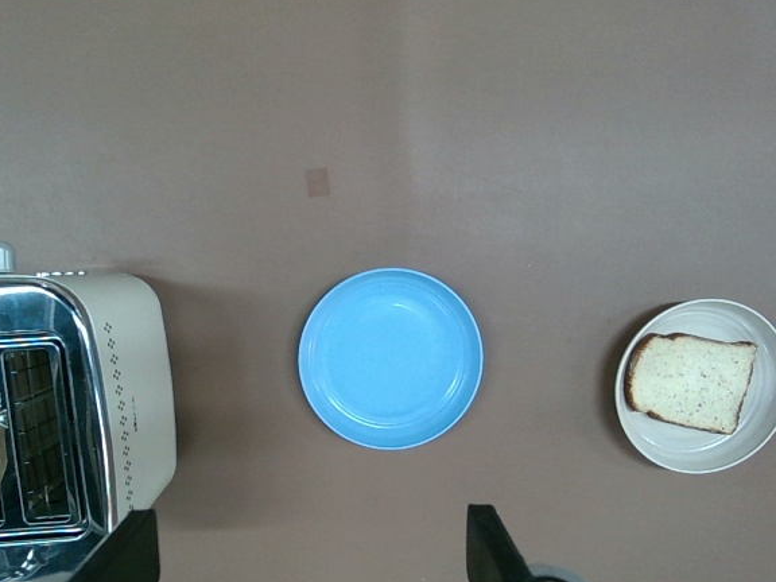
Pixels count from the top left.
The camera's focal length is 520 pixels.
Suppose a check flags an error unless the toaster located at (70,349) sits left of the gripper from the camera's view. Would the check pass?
Yes
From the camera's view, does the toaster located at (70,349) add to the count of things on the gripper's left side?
Yes
